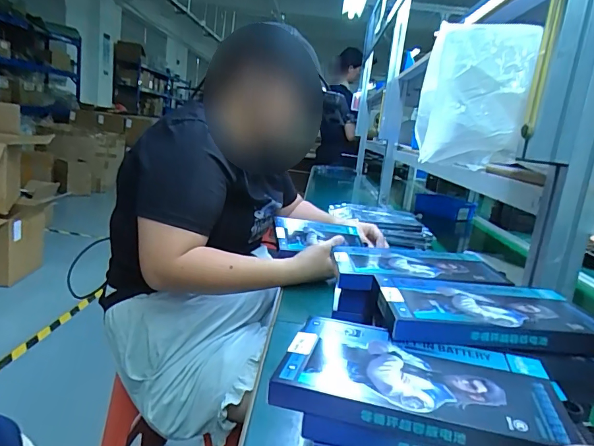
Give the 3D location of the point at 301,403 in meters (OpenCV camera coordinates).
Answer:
(0.003, 0.105, 0.247)

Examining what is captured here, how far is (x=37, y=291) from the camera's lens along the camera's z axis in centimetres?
206.9

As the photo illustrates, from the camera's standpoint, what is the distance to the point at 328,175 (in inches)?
104.23

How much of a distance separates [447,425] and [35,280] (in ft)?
7.69

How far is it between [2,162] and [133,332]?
6.168ft

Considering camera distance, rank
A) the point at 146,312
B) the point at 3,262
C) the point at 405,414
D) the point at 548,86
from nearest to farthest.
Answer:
the point at 405,414
the point at 548,86
the point at 146,312
the point at 3,262

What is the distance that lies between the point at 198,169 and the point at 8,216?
181.4 cm

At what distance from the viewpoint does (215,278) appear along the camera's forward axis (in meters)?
0.67

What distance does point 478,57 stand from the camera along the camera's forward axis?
1.583 ft

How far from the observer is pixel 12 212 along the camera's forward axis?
2.11 metres

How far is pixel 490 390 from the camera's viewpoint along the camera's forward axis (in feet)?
0.83

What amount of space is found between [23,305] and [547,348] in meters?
2.27

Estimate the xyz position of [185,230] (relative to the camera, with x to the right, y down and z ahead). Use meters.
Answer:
(-0.174, 0.012, 0.662)

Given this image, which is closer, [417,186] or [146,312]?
[146,312]

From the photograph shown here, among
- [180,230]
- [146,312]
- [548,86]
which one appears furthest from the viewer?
[146,312]

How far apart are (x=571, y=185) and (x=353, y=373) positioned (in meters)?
0.36

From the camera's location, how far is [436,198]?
59.40 inches

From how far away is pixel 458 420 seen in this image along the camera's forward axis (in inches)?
8.86

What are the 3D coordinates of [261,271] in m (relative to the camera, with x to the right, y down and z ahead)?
(-0.057, 0.078, 0.681)

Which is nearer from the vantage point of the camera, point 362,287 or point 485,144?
point 362,287

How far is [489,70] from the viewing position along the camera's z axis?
483mm

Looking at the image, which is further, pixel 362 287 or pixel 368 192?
pixel 368 192

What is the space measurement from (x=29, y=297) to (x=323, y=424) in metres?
2.22
